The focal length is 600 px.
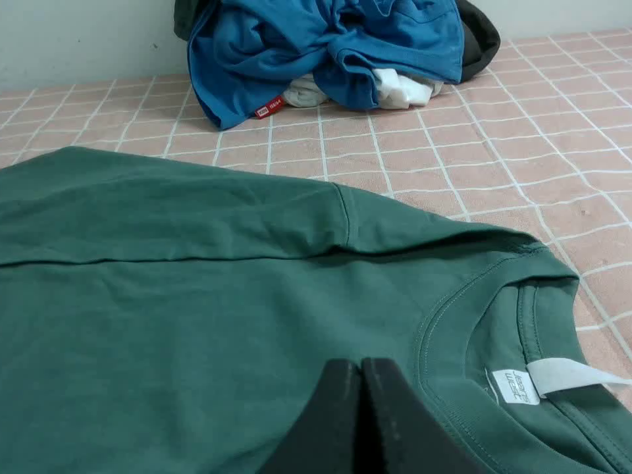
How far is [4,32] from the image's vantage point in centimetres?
71.7

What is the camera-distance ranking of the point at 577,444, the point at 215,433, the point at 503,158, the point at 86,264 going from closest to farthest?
the point at 577,444, the point at 215,433, the point at 86,264, the point at 503,158

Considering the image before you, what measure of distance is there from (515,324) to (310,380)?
117 mm

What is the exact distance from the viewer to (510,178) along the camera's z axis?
45.5 centimetres

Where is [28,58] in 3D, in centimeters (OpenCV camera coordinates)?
(-34.2, -21.3, 73.4)

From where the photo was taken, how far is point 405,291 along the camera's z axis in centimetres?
35.7

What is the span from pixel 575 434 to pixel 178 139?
0.437 metres

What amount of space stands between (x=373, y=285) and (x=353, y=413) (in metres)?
0.274

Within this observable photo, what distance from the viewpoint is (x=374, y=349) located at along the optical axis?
316 millimetres

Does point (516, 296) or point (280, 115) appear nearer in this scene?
point (516, 296)

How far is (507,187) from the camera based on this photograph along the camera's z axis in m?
0.446

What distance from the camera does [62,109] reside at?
2.213 ft

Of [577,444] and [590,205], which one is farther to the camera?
[590,205]

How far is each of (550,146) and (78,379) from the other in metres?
0.394

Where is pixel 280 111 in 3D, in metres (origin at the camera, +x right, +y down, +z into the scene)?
(-0.036, -0.128, 0.612)

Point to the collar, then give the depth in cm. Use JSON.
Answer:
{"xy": [453, 309], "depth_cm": 33.8}

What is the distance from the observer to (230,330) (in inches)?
13.57

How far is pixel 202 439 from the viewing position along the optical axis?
0.283m

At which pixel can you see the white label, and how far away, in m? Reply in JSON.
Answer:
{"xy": [516, 387], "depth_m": 0.287}
